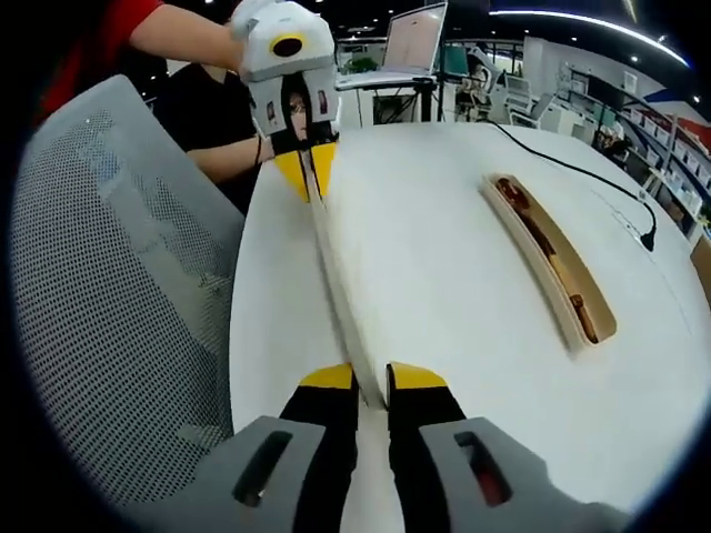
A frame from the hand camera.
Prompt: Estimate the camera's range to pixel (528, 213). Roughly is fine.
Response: Approx. 212 millimeters

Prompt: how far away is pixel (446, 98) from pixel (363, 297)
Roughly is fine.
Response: Approx. 2146 millimeters

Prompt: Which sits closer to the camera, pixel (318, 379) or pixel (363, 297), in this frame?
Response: Pixel (318, 379)

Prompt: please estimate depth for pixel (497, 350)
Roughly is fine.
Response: Approx. 138 millimeters

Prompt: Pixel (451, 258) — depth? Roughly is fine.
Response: Approx. 199 millimeters

